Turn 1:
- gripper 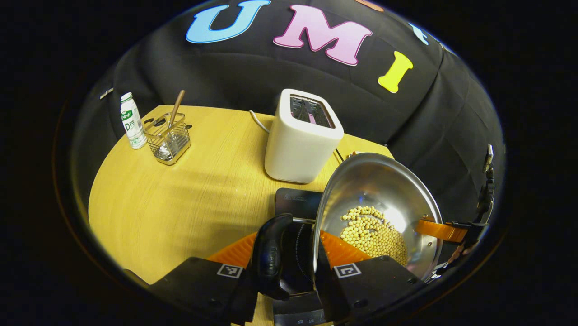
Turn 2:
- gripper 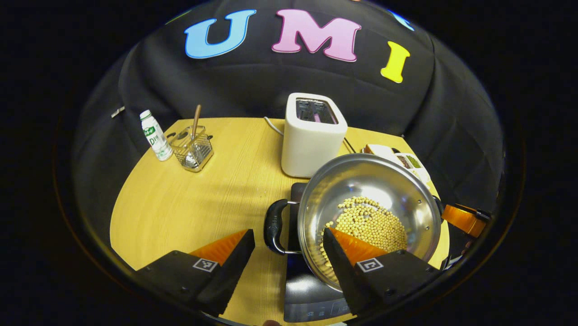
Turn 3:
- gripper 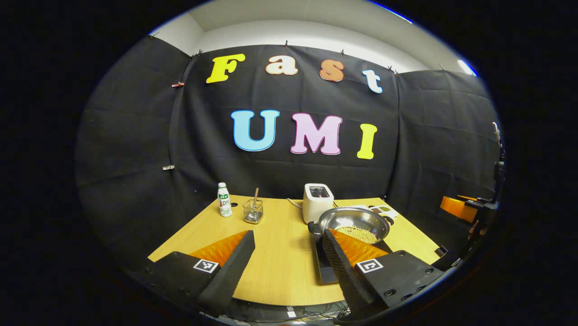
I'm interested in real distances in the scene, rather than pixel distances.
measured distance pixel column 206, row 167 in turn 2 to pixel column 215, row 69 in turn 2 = 0.46m
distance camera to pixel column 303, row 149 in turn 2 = 0.28m
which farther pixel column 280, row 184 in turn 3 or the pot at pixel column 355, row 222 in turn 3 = Pixel column 280, row 184 in turn 3
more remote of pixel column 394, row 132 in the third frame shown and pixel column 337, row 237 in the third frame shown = Pixel column 394, row 132 in the third frame shown
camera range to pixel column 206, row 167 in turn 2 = 0.37m
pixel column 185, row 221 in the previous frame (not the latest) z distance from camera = 0.25m
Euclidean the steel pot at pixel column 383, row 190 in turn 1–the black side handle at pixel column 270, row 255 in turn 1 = 0.23m
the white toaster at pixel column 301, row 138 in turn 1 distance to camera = 0.23m
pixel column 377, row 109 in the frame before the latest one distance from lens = 0.60m
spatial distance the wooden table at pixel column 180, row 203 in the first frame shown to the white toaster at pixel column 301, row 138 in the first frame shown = 0.28m
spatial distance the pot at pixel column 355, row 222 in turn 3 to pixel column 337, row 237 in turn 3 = 0.51m
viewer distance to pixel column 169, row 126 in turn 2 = 0.54m
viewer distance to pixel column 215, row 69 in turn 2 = 0.41m
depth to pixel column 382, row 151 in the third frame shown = 1.03m
